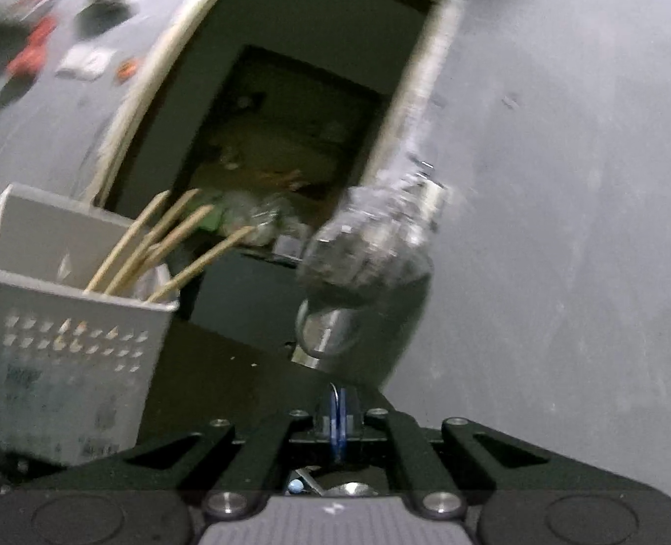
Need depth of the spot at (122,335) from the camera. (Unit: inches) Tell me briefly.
6.5 inches or so.
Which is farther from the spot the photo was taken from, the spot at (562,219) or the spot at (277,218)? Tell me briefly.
That's the spot at (277,218).
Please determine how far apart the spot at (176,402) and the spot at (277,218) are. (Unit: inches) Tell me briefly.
Somewhere around 72.5 inches.
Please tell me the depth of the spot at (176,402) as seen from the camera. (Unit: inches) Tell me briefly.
14.0 inches.
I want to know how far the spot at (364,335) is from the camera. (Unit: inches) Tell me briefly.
Roughly 35.7 inches.
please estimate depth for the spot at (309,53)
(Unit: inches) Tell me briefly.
Approximately 76.6 inches.
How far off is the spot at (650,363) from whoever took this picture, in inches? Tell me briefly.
Its depth is about 9.4 inches.
